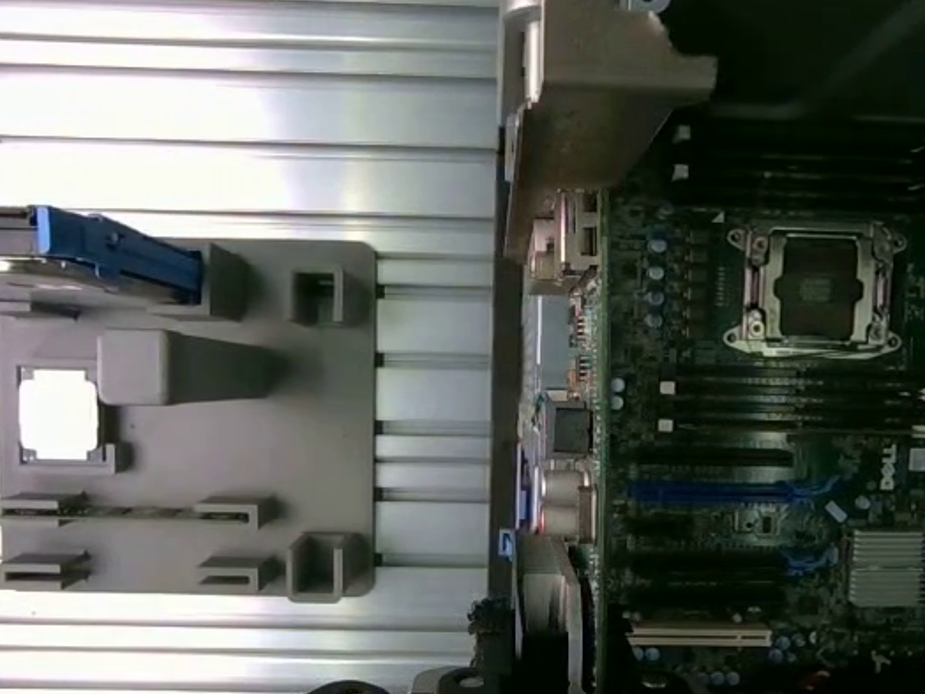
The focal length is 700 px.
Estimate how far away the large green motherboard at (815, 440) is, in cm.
39.9
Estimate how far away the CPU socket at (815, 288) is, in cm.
39.9
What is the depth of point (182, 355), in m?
0.28
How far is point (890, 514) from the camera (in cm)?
40.1
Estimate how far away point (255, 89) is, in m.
0.40
